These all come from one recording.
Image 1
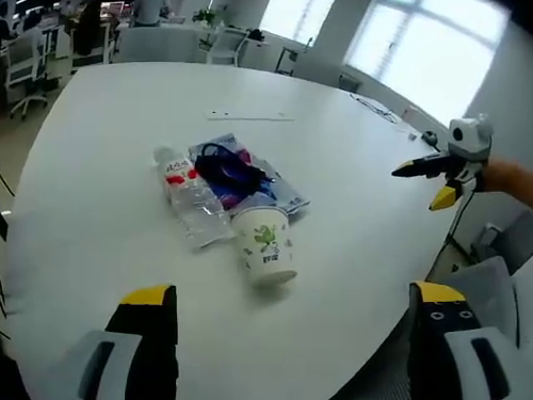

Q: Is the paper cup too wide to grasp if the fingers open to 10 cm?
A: no
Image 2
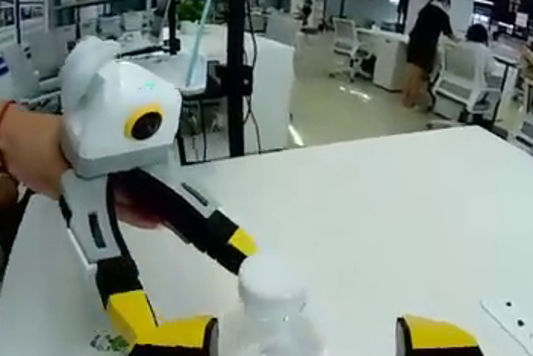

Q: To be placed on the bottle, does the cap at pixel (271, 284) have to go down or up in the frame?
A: down
